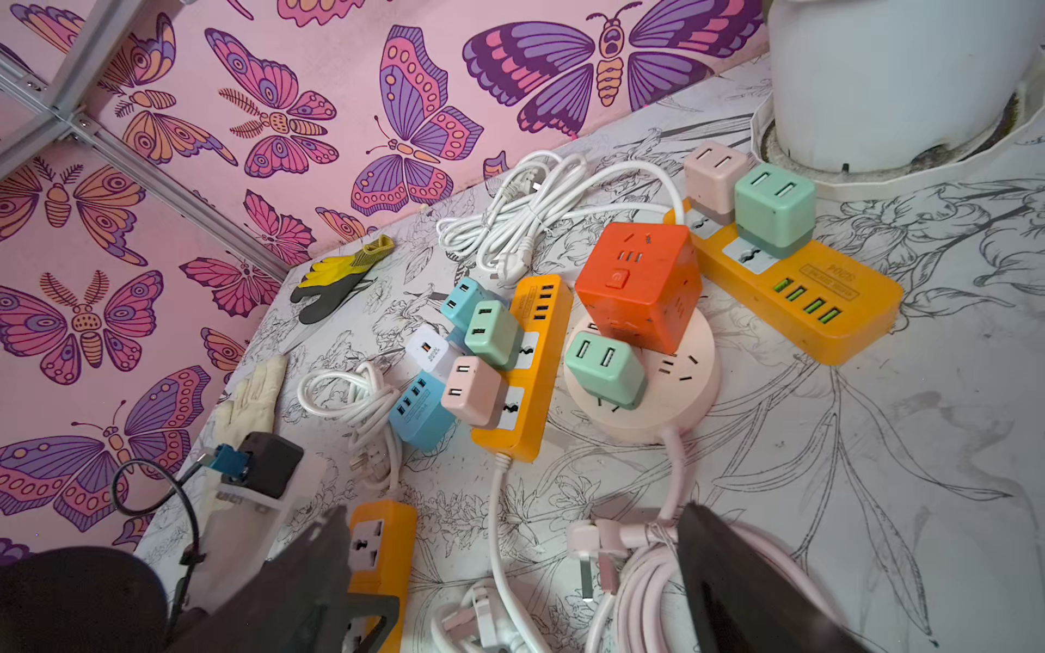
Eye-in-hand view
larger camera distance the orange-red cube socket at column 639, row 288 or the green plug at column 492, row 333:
green plug
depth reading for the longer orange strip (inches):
11.5
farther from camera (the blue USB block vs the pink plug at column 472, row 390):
blue USB block
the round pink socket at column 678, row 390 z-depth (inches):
9.4
